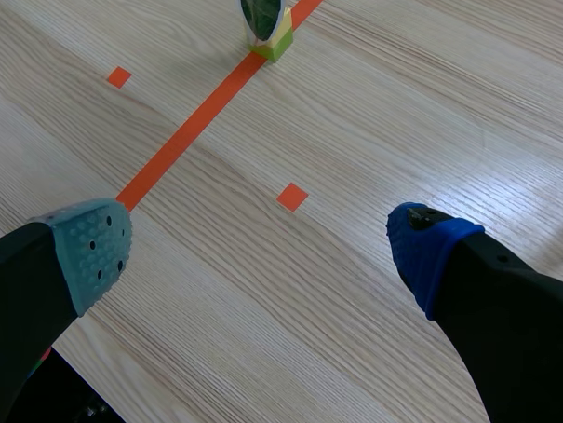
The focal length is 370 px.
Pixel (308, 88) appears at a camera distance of 34.0 centimeters.
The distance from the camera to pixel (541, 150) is 29.8 centimeters.
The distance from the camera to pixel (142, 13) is 39.1 centimeters.
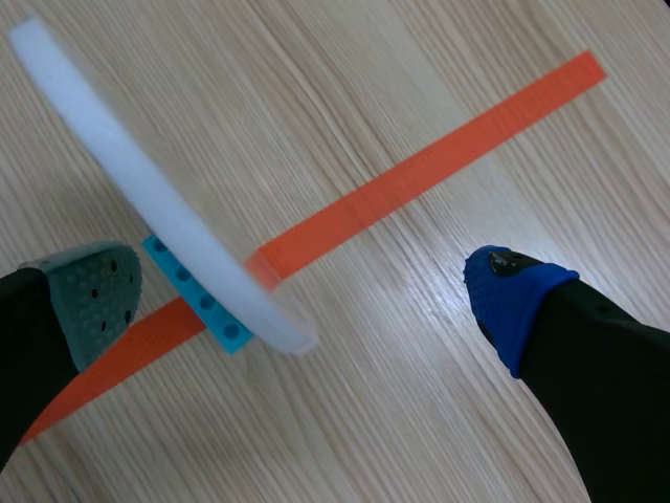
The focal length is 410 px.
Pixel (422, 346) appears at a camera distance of 20.6 centimeters.
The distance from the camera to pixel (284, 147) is 21.4 centimeters.
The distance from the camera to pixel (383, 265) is 21.0 centimeters.
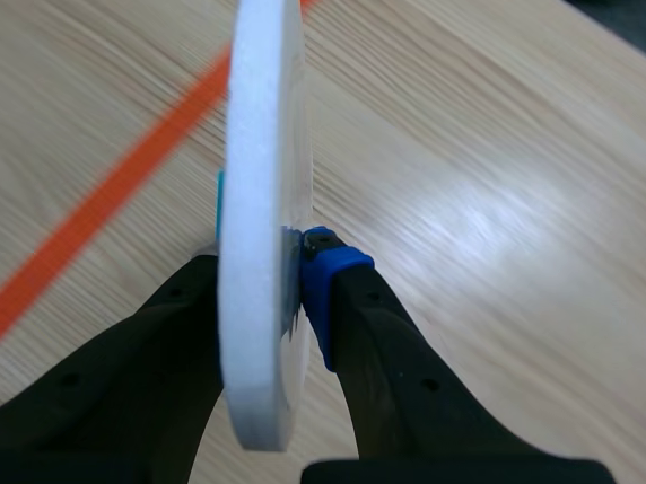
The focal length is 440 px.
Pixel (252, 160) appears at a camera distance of 6.6 centimeters.
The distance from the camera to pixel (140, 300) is 24.1 centimeters.
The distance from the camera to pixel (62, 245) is 24.4 centimeters.
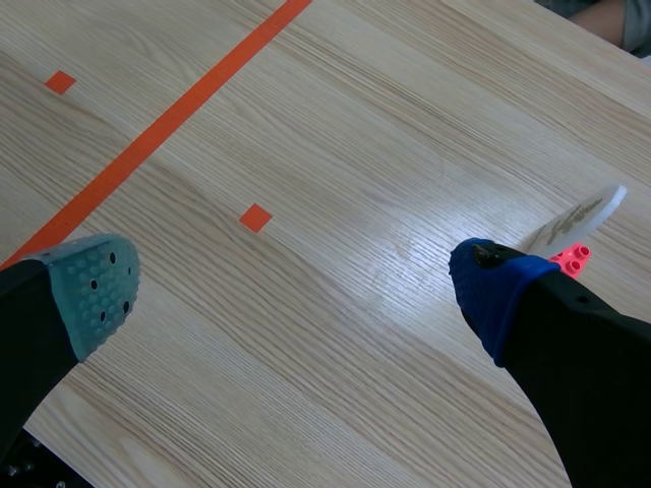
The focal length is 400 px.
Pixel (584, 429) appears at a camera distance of 7.1 centimeters.
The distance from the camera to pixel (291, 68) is 38.2 centimeters.
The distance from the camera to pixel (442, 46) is 41.1 centimeters.
